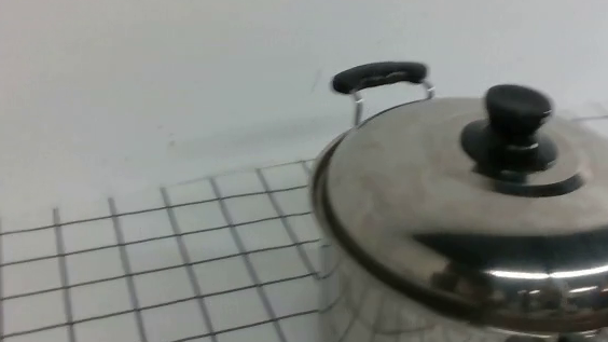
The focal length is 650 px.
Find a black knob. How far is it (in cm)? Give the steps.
Location: (519, 110)
Endpoints: (485, 98), (540, 125)
Apparent size = √((540 - 485)² + (125 - 98)²) = 61 px
Real size ≈ 3.4 cm
Depth = focal length · real size / apparent size = 650 · 3.4 / 61 = 36.2 cm
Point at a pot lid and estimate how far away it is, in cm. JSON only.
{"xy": [499, 218], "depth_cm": 34.4}
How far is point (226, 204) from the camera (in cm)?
60.4
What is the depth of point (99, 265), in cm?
52.9
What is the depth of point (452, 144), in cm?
39.2
